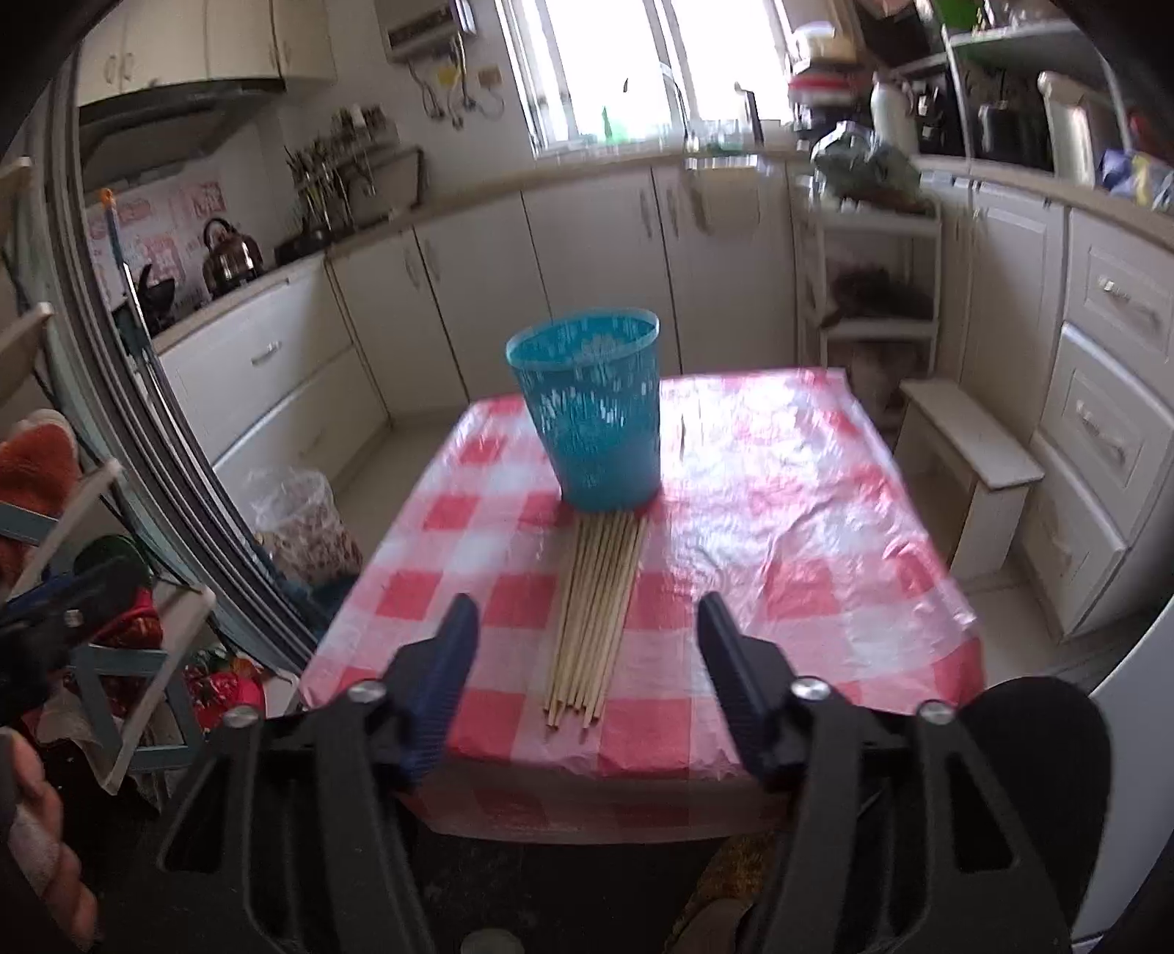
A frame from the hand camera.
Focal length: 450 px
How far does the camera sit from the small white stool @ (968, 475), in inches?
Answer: 24.4 in
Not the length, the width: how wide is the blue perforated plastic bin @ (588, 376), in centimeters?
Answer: 10.4 cm
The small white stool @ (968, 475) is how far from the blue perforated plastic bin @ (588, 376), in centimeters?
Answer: 77.8 cm
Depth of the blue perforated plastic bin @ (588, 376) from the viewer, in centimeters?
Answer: 31.2 cm
